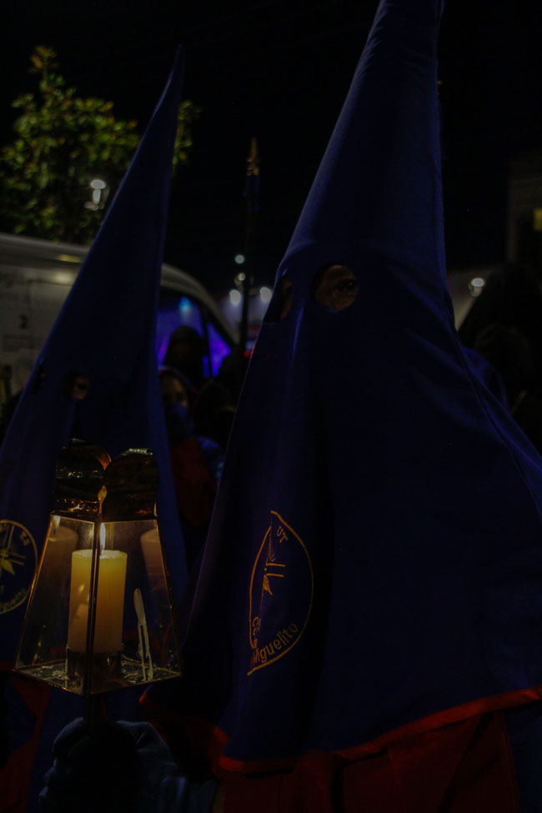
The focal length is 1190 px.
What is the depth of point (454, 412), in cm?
133.0
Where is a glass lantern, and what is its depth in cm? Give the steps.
Position in the image: (100, 579)
Edge pixels: (95, 695), (107, 457)
Apparent span = sqrt((107 - 95)^2 + (695 - 457)^2) = 238 px
Actual span: about 27.3 cm
Distance = focal length * actual span / apparent span = 1190 * 27.3 / 238 = 136.5 cm
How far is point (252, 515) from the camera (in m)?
1.448
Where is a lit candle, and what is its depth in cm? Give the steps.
Position in the image: (102, 600)
Edge pixels: (94, 651), (102, 550)
Apparent span = sqrt((102 - 94)^2 + (651 - 550)^2) = 101 px
Actual span: about 11.4 cm
Distance = focal length * actual span / apparent span = 1190 * 11.4 / 101 = 134.3 cm
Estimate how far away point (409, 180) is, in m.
1.458
